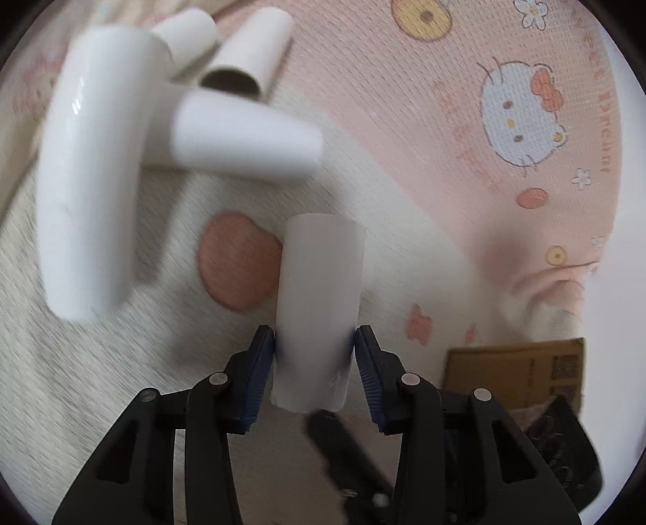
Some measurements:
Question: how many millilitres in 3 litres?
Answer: There are 3000 millilitres in 3 litres.

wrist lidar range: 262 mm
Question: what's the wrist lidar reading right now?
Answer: The wrist lidar reads 262 mm.

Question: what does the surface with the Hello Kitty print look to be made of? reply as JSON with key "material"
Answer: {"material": "fabric"}

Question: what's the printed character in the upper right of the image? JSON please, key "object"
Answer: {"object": "Hello Kitty face"}

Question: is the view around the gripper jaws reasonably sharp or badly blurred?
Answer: It's reasonably sharp around the jaws.

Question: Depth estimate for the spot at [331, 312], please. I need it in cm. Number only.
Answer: 11.3

